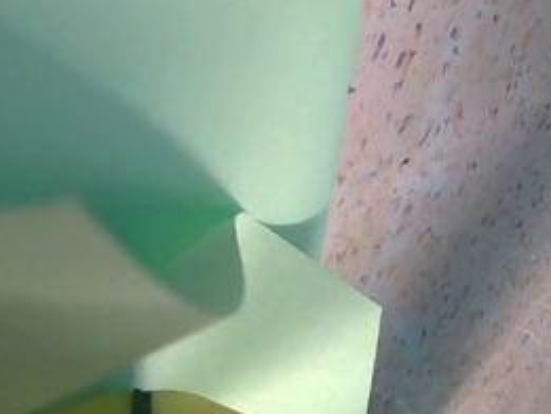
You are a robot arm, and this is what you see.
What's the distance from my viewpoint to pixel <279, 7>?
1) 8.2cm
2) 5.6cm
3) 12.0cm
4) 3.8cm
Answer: 1
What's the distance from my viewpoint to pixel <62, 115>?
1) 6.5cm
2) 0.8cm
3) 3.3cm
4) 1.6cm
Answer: 1
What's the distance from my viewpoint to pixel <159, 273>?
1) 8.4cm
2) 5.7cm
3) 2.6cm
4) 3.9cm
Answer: 1
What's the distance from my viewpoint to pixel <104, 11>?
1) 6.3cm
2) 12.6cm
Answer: 1
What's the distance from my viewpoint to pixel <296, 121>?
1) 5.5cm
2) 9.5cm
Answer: 2
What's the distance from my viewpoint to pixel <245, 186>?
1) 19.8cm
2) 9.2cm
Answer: 2
